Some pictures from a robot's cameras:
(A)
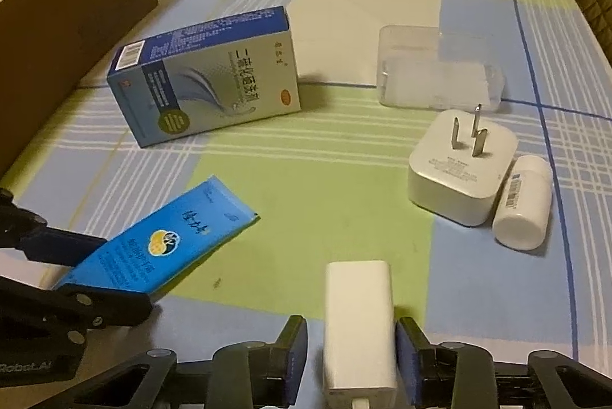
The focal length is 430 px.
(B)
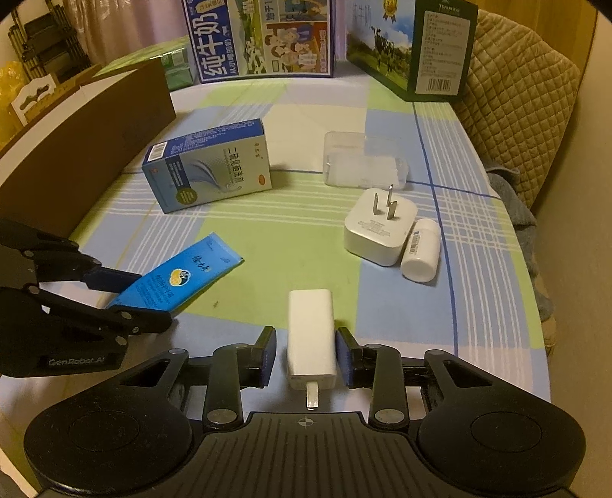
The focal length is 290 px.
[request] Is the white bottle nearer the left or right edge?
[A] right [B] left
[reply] [A]
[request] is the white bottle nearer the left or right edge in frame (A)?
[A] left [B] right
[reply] [B]
